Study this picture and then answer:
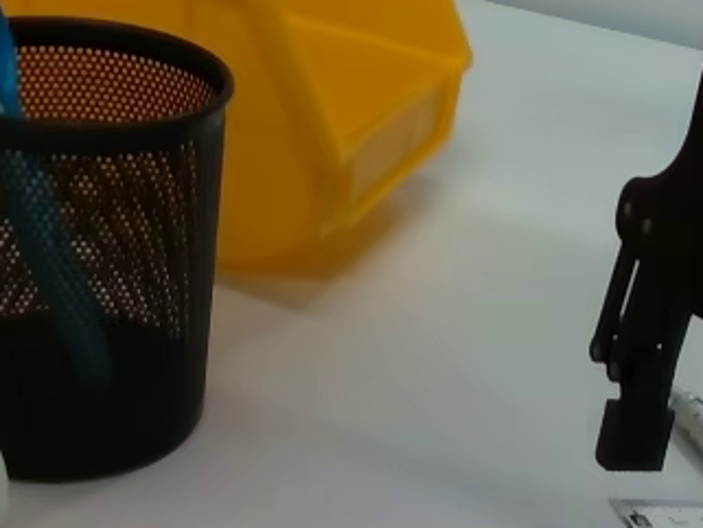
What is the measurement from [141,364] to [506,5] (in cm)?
56.7

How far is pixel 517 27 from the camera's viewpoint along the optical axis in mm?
816

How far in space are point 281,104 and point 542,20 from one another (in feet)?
1.410

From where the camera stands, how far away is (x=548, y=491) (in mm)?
387

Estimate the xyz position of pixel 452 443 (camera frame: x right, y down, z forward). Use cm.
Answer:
(3.0, 5.4, 40.4)

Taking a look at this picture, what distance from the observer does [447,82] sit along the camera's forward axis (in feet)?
1.754

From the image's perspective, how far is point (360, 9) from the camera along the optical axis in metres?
0.549

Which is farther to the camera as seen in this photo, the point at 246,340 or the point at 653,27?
the point at 653,27

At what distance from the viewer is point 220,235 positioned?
475 millimetres

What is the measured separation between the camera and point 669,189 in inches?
11.81

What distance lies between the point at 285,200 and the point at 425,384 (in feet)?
0.262

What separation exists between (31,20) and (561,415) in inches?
7.87

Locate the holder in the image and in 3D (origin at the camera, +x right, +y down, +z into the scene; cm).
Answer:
(66, 268), at (-7.0, 0.1, 34.1)

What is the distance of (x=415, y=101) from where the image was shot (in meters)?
0.504

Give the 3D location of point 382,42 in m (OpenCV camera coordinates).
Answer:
(0.013, -0.092, 0.549)

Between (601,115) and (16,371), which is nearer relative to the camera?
(16,371)

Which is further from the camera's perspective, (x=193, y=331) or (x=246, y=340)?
(x=246, y=340)

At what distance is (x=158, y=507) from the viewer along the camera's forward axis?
0.364 metres
